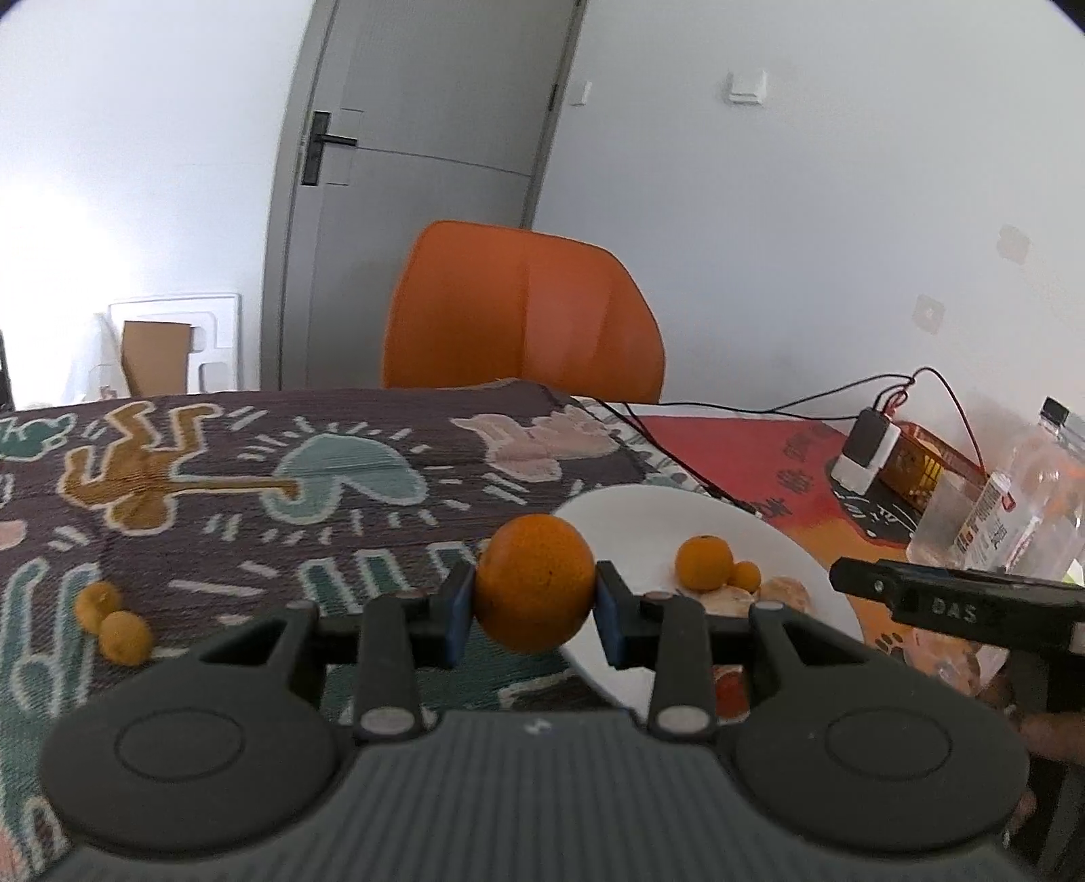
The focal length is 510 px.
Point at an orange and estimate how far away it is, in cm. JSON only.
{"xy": [536, 568], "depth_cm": 12.2}
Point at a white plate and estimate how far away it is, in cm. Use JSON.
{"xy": [638, 525], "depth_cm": 32.5}
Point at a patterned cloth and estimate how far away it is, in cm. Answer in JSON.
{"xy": [220, 509], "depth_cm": 27.2}
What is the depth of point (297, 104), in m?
1.09
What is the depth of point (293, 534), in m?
0.28
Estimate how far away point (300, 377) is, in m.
1.55
